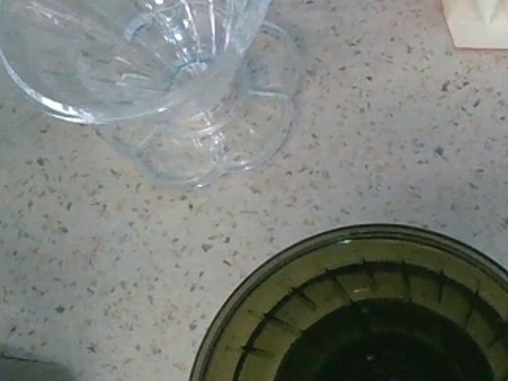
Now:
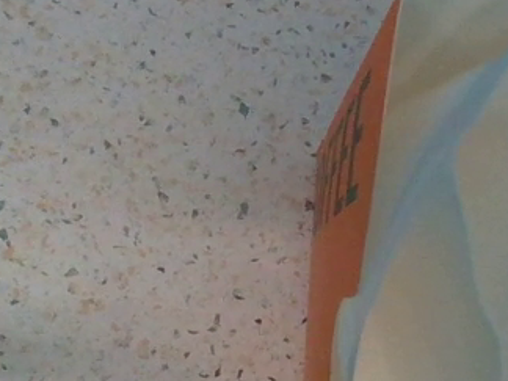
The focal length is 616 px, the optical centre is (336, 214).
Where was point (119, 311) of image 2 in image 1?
out of view
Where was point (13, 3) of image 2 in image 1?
out of view
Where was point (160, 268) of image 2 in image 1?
out of view
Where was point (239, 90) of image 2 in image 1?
out of view
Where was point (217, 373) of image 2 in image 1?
out of view
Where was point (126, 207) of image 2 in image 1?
out of view
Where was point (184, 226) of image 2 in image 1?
out of view
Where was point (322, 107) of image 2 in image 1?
out of view
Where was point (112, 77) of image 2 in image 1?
out of view
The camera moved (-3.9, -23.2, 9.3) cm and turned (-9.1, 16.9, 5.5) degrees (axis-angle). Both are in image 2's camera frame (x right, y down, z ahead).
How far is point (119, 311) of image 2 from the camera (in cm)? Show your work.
Same point in image 1: out of view, so can't triangulate
Depth: about 18.0 cm
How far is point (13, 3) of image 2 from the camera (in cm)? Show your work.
Same point in image 1: out of view, so can't triangulate
Depth: about 18.8 cm
